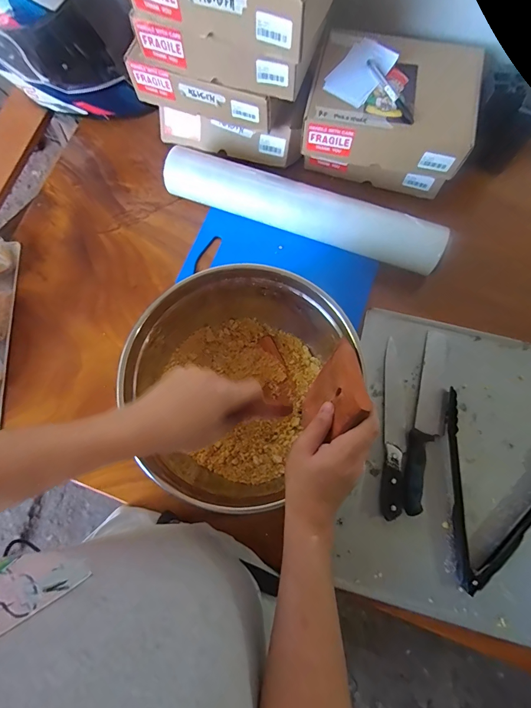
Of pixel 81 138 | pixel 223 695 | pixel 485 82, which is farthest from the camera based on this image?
pixel 81 138

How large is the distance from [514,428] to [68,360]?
76.8 cm

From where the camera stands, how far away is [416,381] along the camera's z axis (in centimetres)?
58.5

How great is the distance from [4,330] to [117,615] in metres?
0.57

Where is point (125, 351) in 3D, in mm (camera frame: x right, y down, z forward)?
(-181, -3, 446)

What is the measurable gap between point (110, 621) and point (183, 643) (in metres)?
0.06

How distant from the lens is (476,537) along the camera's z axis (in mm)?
524

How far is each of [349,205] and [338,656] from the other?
610mm

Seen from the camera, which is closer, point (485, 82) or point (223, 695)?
point (223, 695)

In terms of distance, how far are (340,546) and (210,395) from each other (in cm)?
35.7

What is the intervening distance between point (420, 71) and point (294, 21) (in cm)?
25.6

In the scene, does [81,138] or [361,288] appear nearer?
[361,288]

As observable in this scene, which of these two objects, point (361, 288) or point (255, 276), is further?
point (361, 288)

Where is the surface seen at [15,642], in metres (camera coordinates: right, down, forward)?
(-0.139, 0.160, 0.190)

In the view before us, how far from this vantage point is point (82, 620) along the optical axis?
222mm

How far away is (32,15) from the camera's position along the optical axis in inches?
22.10

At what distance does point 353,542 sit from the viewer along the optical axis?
52.9 cm

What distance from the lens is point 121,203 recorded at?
677 millimetres

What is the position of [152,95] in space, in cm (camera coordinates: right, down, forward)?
(-20.8, -47.4, 63.2)

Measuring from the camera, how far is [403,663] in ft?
3.70

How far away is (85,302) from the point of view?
2.047 ft

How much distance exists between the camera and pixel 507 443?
557 millimetres

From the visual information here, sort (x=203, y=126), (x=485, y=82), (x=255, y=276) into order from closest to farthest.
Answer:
(x=255, y=276) < (x=485, y=82) < (x=203, y=126)
